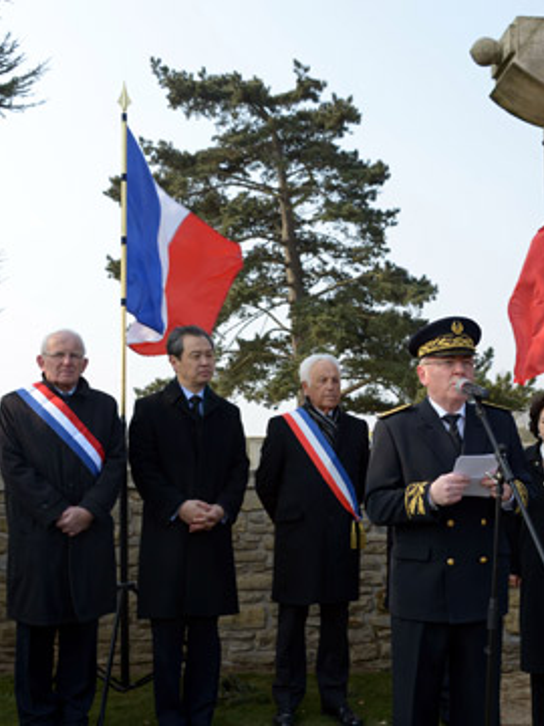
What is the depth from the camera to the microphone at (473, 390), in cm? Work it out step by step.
Edges: (456, 380), (485, 398)
Actual size across the line of sight ≈ 12.0 cm
Size in the image = √((485 - 456)² + (398 - 380)²) = 34 px
Focal length ≈ 930 px
Depth = focal length · actual size / size in the image = 930 · 12.0 / 34 = 328.2 cm
